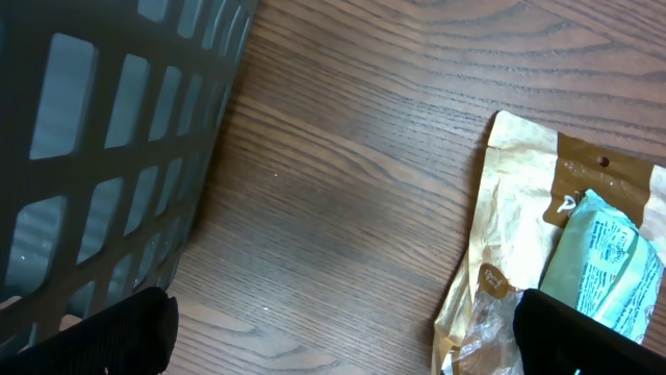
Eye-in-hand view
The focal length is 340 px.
1. Please tell me the depth of pixel (285, 285) as seen from the camera. Measure in inches.
about 10.1 inches
2. Does the camera see pixel (265, 257) at a greater distance than pixel (523, 298)? True or false?
true
3. Estimate how far from the lens pixel (466, 342) is. Measure in inches.
about 9.2 inches
4. Checking: how far is pixel (633, 75) from pixel (265, 257) (inches)?
about 10.9 inches
5. Give an estimate of the distance between pixel (223, 194) and pixel (285, 285). Measure in inches.
about 3.3 inches
6. If I drew a straight line from pixel (523, 298) to pixel (466, 342), how long would it be (inches)?
about 6.6 inches
